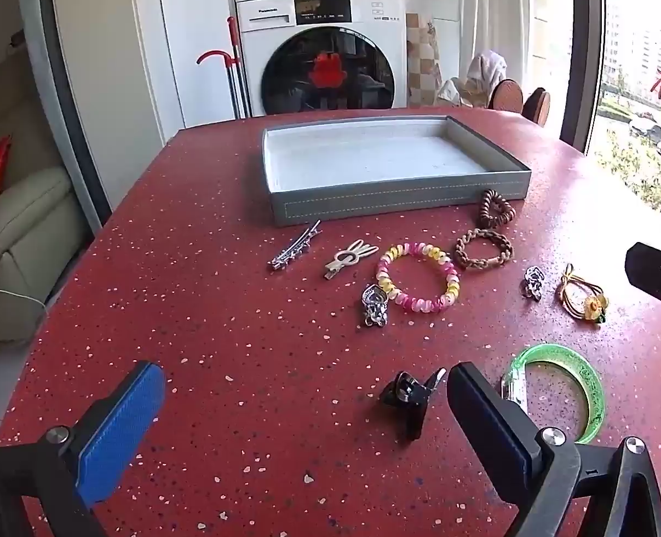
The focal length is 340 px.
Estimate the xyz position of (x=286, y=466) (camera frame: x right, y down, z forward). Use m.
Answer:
(-0.021, 0.101, 0.150)

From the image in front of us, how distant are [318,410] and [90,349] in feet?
0.594

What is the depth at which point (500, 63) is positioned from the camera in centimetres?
84.6

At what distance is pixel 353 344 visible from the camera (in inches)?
8.24

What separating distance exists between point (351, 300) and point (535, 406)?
0.146m

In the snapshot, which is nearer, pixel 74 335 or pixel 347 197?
pixel 74 335

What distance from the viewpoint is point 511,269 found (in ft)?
0.840

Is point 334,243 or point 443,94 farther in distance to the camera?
point 443,94

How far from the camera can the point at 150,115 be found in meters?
0.806

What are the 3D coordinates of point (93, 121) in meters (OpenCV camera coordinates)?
(-0.703, -0.446, 0.762)

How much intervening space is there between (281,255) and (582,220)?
1.113 ft

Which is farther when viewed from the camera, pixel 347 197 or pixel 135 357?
pixel 347 197

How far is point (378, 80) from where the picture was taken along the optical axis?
1114 mm

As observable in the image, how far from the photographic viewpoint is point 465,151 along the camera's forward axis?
0.437 metres

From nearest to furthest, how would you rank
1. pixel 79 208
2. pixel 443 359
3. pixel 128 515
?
pixel 128 515 < pixel 443 359 < pixel 79 208

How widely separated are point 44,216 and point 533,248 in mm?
1145

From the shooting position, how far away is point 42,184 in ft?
2.368

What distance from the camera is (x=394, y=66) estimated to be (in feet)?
3.557

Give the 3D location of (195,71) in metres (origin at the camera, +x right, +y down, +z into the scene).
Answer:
(-0.475, -0.715, 1.003)

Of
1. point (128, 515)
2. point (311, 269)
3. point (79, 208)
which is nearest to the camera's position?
point (128, 515)

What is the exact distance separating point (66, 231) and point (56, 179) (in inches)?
7.31

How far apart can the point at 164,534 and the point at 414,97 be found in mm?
1465

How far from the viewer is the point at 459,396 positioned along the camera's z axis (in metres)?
0.100
